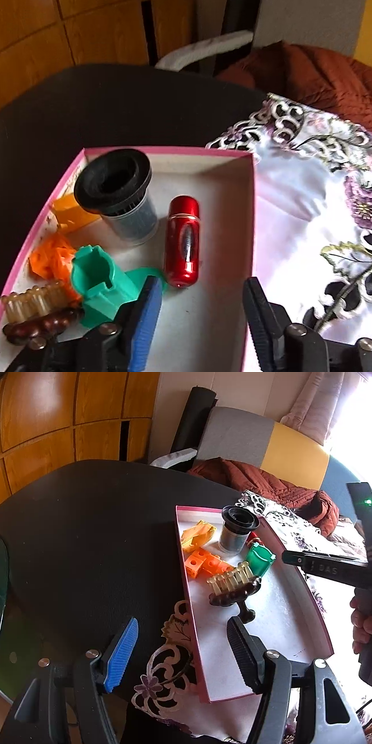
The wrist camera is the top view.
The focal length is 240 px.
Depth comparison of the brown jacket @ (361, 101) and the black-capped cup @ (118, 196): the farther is the brown jacket.
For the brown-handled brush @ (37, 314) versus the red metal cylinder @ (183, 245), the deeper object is the red metal cylinder.
